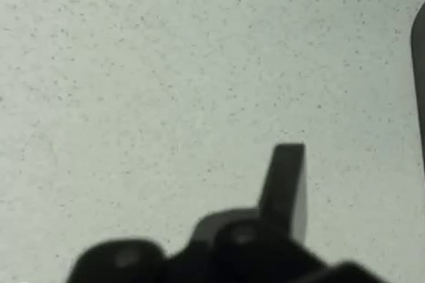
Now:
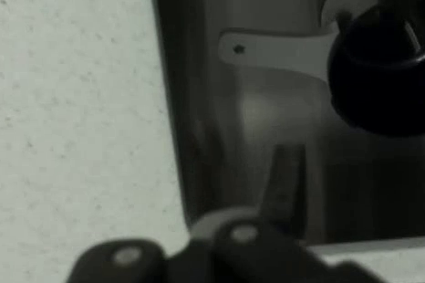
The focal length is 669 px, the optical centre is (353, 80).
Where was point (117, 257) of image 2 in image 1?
on the gripper
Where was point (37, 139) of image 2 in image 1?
[334, 195]
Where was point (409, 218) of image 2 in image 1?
out of view
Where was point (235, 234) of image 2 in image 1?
on the gripper
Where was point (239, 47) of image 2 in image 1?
out of view
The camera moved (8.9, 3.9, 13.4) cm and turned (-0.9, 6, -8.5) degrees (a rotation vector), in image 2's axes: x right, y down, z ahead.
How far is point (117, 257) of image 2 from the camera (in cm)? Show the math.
In image 1: it moves with the camera, so can't triangulate
Estimated depth ~ 10.7 cm
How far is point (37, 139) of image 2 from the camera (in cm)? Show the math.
In image 1: (334, 195)
Lens distortion: small
Without the rotation = (334, 195) rotated by (0.9, -6, 8.5) degrees = (248, 176)
Shift in x = 248 - 37 = 211 px
Pixels from centre = 248 - 353 = -105 px
Depth = (focal length * move right - pixels from centre * move ahead) / shift = (669 * 8.9 - (-105) * 13.4) / 211 = (5954.1 - (-1407)) / 211 = 7361.1 / 211 = 34.9 cm
